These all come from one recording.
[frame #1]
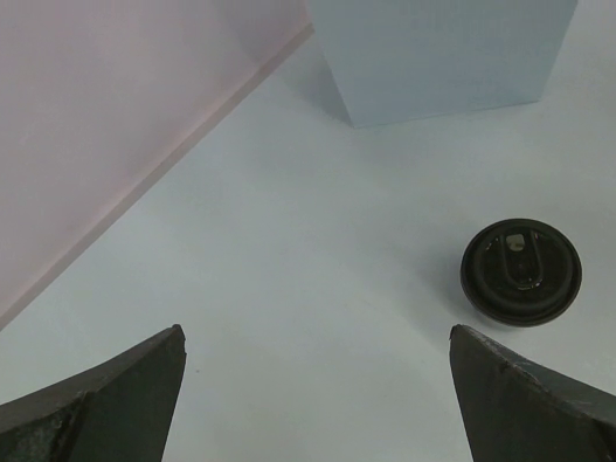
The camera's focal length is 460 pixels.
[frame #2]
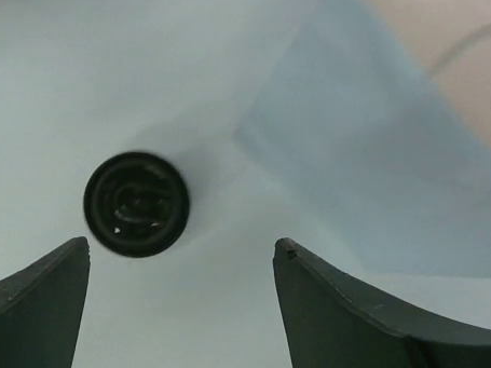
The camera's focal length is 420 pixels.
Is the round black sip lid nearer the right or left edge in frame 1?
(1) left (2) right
2
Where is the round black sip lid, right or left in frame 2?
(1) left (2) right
1
